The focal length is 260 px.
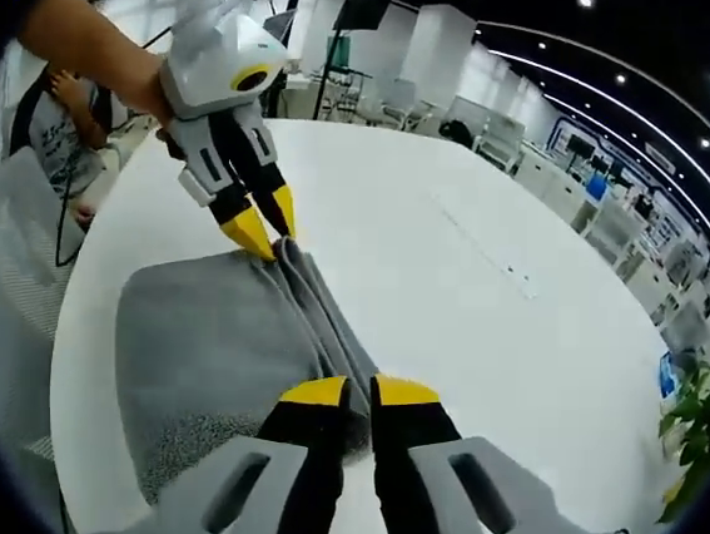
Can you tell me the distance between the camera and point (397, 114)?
9.775ft

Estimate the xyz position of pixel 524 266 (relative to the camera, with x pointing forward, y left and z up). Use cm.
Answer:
(38.9, -28.9, 0.0)

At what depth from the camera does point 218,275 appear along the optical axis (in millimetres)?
190

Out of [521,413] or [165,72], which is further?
[521,413]

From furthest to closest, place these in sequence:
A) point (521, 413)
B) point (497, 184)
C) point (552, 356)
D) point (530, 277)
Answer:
point (497, 184)
point (530, 277)
point (552, 356)
point (521, 413)

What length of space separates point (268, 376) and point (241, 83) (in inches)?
7.56

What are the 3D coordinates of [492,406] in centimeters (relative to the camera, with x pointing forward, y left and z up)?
(19.6, -12.7, -12.9)

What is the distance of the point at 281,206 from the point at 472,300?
238 millimetres

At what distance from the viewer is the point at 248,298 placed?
0.183m

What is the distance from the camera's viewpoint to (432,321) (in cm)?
25.9

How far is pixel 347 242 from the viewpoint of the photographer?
320mm

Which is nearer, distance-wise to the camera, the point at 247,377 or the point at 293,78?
the point at 247,377

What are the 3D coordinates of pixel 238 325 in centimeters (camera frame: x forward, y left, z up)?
(16.4, 7.8, -4.0)

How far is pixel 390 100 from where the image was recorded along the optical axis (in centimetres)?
313.7

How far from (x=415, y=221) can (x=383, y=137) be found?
49.2cm

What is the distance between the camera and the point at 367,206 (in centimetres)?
39.8

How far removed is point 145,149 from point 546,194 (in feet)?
9.478

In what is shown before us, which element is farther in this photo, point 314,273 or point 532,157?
point 532,157

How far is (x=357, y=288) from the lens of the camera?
0.881 feet

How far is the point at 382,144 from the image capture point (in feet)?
2.235

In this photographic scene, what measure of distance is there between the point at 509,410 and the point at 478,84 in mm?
6021

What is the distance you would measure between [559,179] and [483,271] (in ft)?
8.179

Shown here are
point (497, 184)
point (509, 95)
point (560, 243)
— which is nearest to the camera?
point (560, 243)
